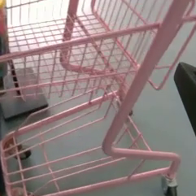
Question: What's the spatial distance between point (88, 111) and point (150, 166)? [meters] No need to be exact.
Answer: 0.35 meters

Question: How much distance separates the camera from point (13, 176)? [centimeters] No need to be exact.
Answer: 98 centimeters

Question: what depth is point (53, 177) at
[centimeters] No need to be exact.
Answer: 102 centimeters

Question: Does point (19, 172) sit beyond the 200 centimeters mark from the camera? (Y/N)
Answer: N

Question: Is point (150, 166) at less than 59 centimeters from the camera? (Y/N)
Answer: N

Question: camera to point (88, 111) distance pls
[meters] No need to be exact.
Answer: 1.24 meters

